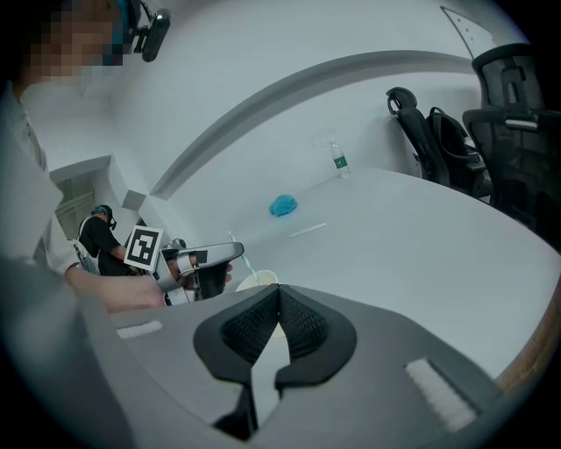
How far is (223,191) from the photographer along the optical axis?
1.110 m

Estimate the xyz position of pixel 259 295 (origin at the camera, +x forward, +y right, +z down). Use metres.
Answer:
(0.088, -0.016, 0.054)

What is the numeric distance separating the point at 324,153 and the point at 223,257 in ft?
3.311

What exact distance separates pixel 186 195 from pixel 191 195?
7.5 cm

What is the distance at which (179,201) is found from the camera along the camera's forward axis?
3.938 feet

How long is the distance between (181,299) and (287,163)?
101.2 cm

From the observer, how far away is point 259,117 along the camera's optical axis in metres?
0.840

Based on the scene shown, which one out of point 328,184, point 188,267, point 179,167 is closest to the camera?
point 188,267

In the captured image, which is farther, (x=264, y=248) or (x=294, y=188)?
(x=294, y=188)

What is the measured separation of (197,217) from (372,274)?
1490mm

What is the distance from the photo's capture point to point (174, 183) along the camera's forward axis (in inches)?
44.06

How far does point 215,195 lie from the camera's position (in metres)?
1.135

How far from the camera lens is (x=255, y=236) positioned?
0.626 m

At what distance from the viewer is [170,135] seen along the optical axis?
2.622 feet

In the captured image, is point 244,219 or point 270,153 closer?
point 270,153

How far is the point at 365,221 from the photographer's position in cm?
32.0

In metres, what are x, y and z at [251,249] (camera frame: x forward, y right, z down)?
(0.527, -0.121, 0.113)

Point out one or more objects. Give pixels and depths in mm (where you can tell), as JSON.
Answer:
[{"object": "bottle", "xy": [339, 162], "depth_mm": 677}, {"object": "cup", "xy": [252, 282], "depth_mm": 220}, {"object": "straw", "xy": [244, 262]}]
